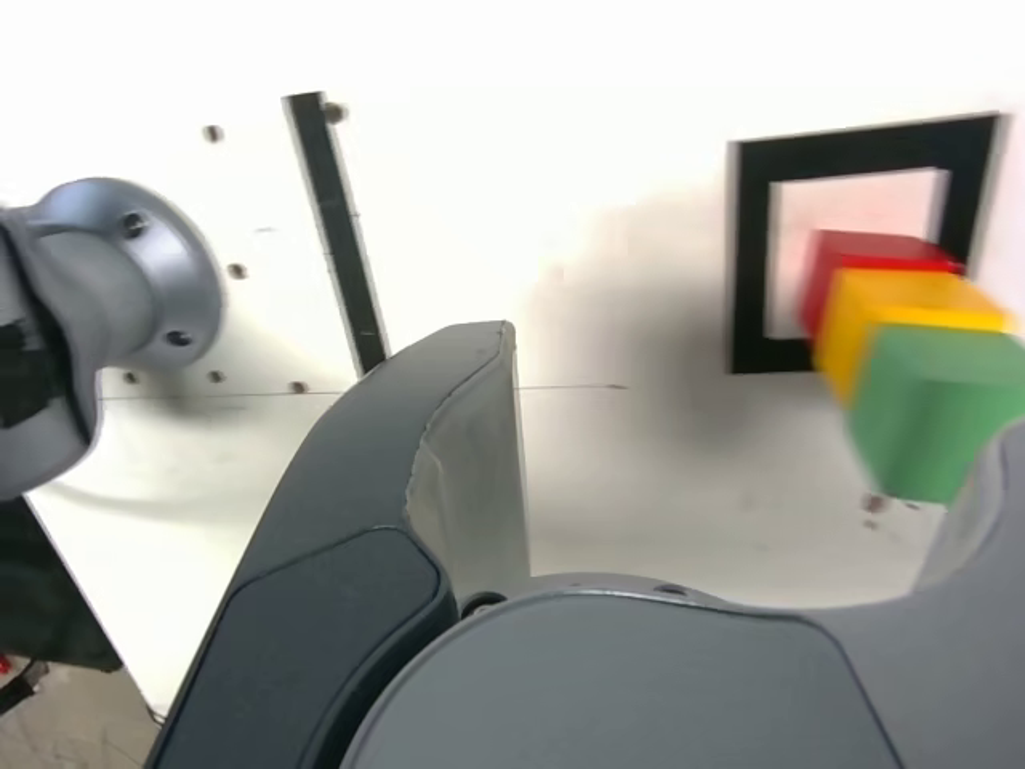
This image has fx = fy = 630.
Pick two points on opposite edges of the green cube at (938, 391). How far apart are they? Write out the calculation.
Physical size ≈ 5.2 cm
Endpoints: (929, 499), (944, 329)
Size in pixels = √((944 − 929)² + (499 − 329)²) = 171 px
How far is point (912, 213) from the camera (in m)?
0.254
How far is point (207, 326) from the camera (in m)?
0.331
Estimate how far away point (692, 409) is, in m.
0.313
